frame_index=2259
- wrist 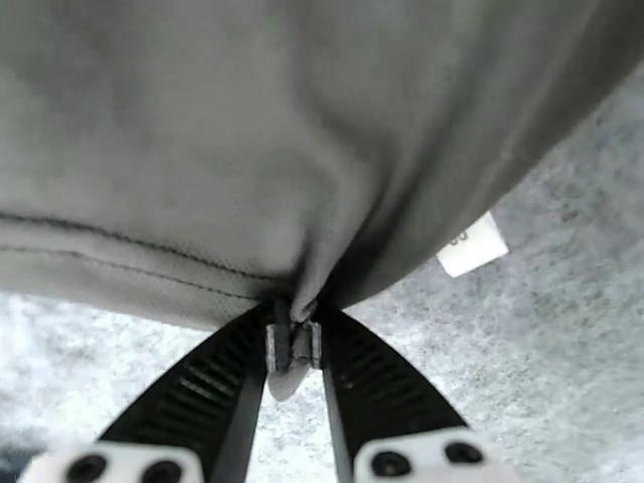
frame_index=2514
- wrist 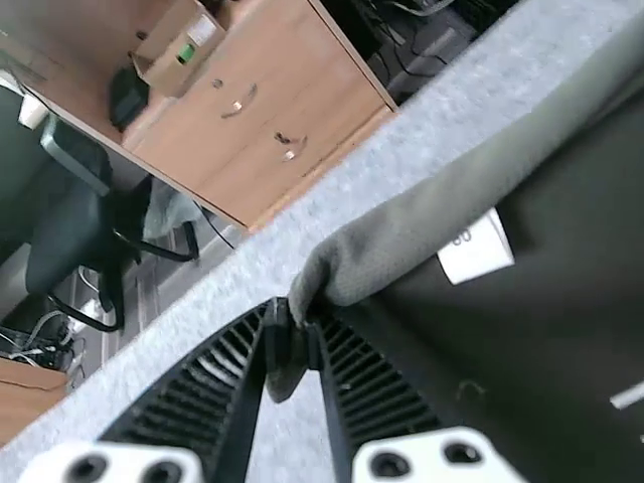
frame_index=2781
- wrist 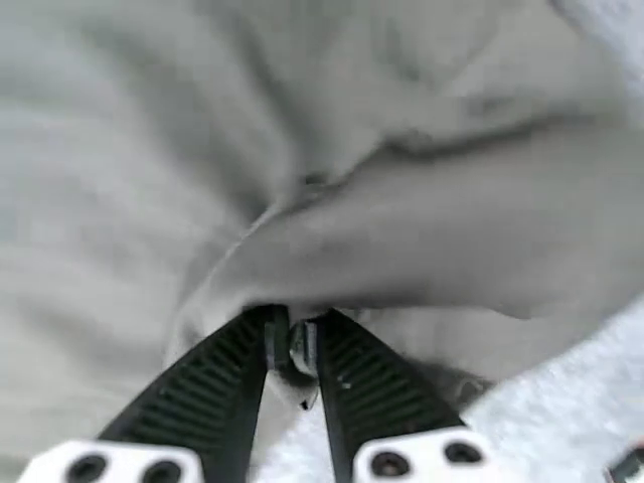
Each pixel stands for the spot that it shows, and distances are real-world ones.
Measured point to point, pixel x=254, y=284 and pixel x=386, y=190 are 5.0 cm apart.
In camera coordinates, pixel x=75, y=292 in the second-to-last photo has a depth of 208.8 cm.
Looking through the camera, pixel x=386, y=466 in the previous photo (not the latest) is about 7.4 cm away.
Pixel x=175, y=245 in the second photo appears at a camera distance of 174.5 cm.
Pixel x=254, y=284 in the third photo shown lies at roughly 14.3 cm from the camera.
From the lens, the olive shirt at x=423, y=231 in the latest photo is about 13.8 cm away.
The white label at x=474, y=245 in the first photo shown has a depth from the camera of 11.3 cm.
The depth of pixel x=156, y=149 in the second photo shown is 101.2 cm.
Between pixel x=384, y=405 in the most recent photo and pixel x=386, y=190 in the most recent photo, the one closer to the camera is pixel x=384, y=405 in the most recent photo.
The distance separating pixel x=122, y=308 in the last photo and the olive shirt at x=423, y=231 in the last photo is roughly 10.1 cm.
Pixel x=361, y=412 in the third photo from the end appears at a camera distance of 8.8 cm.
